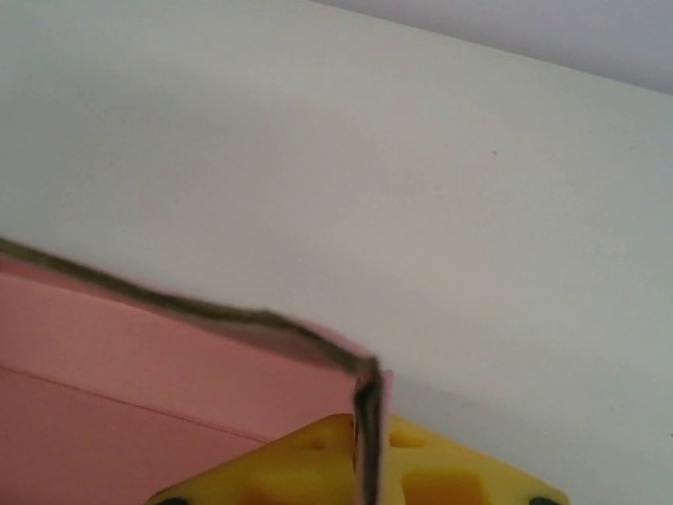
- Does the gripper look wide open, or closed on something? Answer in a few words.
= Closed on something
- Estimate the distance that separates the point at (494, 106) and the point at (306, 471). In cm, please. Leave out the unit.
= 34.7
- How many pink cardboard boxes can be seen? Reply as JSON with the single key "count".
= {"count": 1}
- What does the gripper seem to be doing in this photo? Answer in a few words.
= Handling the wall of a pink box
